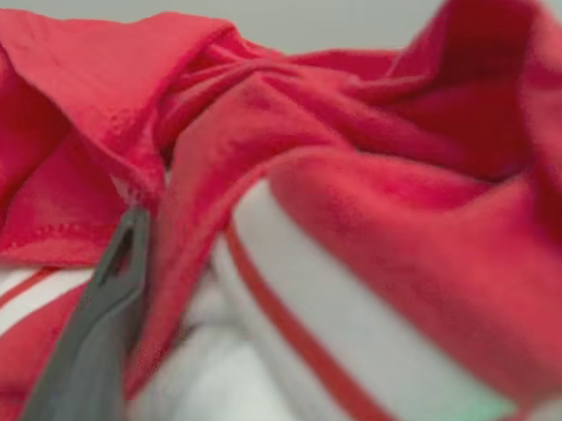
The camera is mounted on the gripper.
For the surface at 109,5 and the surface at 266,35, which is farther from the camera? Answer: the surface at 266,35
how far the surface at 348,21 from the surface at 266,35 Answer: around 159 millimetres
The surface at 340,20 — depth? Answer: around 740 millimetres
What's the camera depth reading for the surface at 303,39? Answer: around 716 millimetres
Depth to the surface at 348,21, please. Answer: around 750 millimetres
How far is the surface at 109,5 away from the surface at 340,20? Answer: around 386 millimetres
